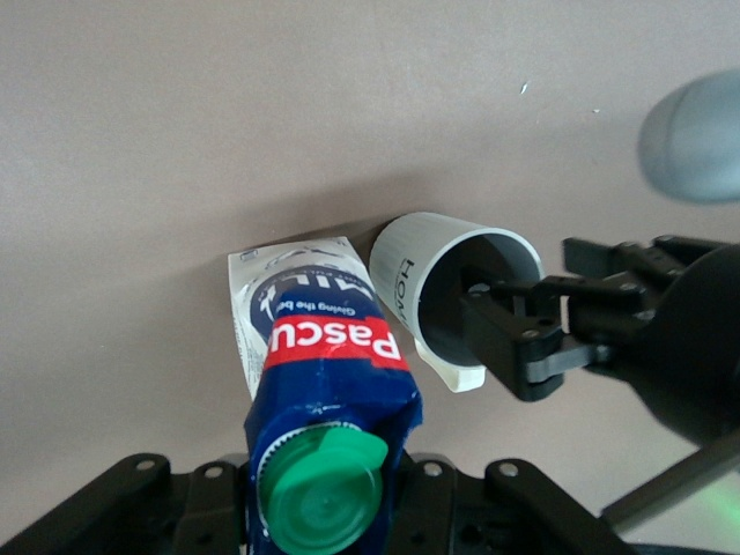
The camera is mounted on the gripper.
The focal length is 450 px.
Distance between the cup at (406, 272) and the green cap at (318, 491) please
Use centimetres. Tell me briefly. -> Around 15.7 centimetres, point to point.
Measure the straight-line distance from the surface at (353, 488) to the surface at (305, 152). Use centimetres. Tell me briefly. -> Roughly 23.0 centimetres.
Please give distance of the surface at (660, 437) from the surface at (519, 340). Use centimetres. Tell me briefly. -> I'd say 41.7 centimetres.
